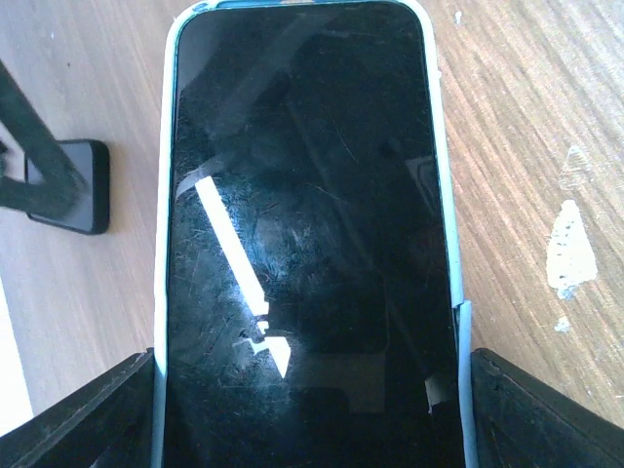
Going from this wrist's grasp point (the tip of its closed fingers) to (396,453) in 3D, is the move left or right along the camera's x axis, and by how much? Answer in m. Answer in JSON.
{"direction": "right", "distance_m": 0.019}

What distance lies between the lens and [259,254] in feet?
0.312

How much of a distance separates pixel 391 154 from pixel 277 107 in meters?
0.032

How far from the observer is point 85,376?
0.352 m

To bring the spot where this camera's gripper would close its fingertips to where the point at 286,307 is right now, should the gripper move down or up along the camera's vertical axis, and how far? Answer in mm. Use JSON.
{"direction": "up", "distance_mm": 17}

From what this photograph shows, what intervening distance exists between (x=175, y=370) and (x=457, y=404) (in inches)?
2.64

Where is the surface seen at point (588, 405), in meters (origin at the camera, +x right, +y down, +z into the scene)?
(0.088, 0.053, 0.120)

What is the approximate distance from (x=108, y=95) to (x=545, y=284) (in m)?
0.311

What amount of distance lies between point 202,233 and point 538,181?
107mm

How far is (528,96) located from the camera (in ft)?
0.408

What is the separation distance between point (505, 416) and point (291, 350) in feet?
0.153

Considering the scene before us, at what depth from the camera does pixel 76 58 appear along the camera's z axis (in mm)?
319

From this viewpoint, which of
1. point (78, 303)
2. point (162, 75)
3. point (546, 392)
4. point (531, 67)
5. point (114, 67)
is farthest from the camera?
point (78, 303)

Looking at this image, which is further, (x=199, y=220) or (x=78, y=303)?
(x=78, y=303)

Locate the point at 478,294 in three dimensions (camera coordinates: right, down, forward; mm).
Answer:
(61, 21, 139)

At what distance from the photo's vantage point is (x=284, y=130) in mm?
100

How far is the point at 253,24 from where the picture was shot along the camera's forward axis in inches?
4.13

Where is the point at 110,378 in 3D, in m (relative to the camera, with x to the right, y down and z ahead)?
(-0.040, 0.028, 0.075)

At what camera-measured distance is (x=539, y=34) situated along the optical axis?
0.399ft

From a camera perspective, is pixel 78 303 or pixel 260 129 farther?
pixel 78 303

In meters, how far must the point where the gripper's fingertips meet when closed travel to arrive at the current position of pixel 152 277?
0.208

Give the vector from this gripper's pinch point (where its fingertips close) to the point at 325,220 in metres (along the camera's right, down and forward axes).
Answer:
(0.003, -0.038, 0.001)

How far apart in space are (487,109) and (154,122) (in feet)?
0.687

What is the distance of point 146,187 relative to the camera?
26.6cm

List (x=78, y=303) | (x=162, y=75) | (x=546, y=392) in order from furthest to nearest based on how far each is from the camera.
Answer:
(x=78, y=303)
(x=162, y=75)
(x=546, y=392)

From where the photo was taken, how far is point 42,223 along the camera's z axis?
390 mm
